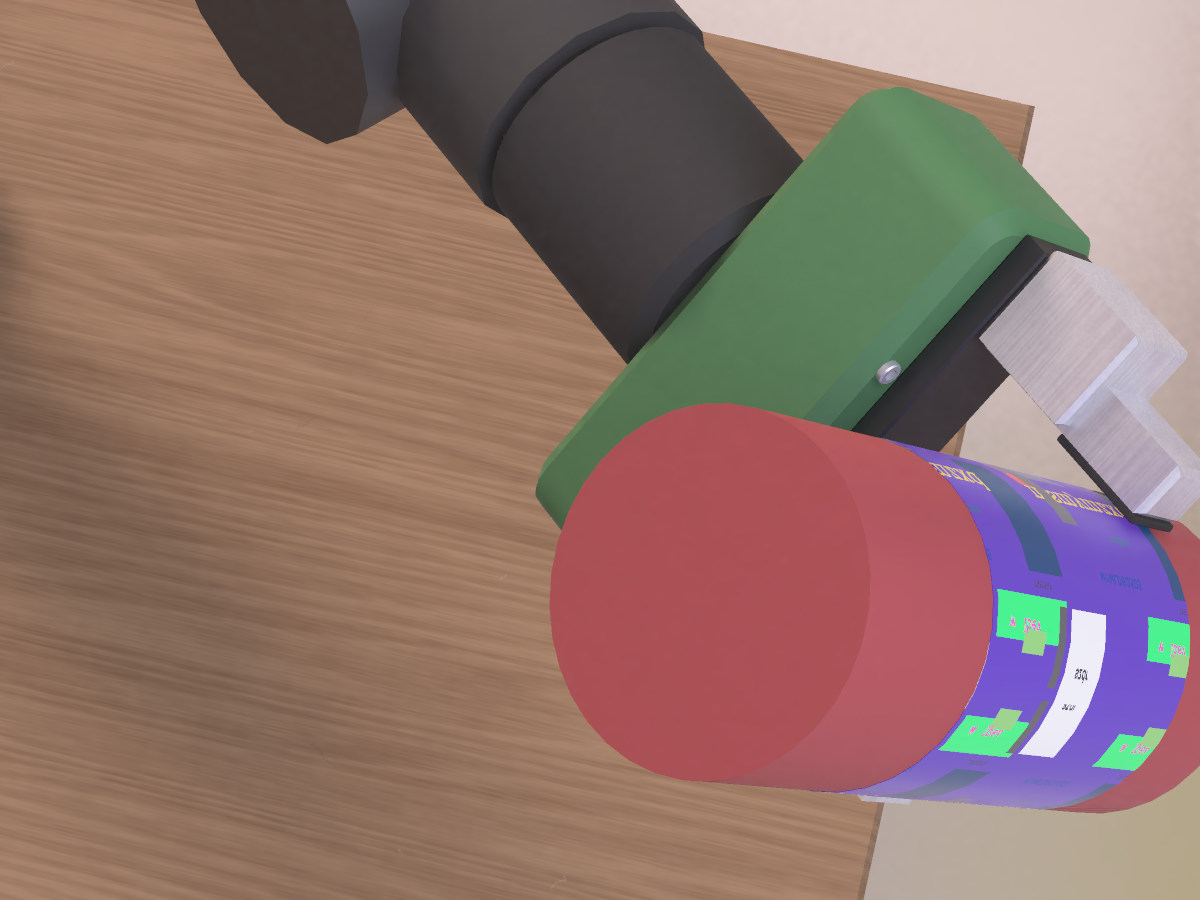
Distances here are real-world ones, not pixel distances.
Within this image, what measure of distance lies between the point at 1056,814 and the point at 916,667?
1.396 m

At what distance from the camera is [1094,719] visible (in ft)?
2.065

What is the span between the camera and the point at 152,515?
110.1cm

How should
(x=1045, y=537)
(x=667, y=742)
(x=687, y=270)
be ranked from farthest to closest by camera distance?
(x=687, y=270) > (x=1045, y=537) > (x=667, y=742)

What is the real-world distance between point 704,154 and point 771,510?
148 millimetres

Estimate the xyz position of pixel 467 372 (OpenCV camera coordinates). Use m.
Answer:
(-0.042, -0.024, 1.141)

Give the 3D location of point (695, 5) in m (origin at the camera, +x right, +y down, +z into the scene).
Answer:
(0.059, -0.276, 2.262)

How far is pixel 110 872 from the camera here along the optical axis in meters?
1.031

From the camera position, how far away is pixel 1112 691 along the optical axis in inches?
24.81

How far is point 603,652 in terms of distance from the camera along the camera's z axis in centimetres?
58.5

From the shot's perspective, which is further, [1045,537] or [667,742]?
[1045,537]

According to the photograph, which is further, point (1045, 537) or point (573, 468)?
point (573, 468)

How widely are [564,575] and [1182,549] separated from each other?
13.5 cm

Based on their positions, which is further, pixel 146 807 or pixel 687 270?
pixel 146 807

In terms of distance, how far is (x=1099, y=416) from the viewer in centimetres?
66.0

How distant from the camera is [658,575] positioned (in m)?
0.580

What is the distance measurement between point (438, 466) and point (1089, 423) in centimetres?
47.9

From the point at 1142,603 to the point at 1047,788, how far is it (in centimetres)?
3.7

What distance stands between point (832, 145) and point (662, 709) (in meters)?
0.148

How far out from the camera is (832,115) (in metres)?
1.213

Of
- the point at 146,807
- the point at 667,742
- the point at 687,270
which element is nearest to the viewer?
the point at 667,742

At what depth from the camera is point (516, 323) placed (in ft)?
3.784

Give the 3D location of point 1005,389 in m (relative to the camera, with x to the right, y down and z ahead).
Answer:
(0.235, -0.035, 2.108)
